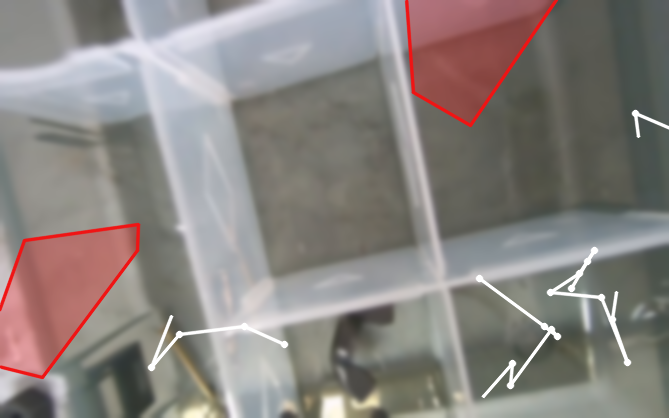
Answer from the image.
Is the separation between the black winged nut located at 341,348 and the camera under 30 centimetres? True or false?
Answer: true
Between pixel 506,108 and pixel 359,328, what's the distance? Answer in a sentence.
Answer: A string stretched from pixel 506,108 to pixel 359,328 would measure 10.2 centimetres.
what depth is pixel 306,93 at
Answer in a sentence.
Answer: Relative to the camera, pixel 306,93 sits at a depth of 14.4 centimetres.
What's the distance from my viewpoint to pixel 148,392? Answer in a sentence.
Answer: The estimated depth of pixel 148,392 from the camera is 13.8 centimetres.
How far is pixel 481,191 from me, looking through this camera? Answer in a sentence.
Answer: The range from the camera to pixel 481,191 is 14.0 centimetres.
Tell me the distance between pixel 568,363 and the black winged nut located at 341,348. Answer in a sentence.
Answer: Pixel 568,363 and the black winged nut located at 341,348 are 9.5 centimetres apart.
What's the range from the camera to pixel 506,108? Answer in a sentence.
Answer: The photo places pixel 506,108 at a depth of 13.8 centimetres.
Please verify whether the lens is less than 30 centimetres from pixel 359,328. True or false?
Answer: true
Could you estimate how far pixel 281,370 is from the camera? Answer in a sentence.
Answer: In this image, the depth of pixel 281,370 is roughly 13.7 centimetres.
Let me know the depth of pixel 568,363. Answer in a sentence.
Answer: The z-distance from the camera to pixel 568,363 is 14.0 centimetres.
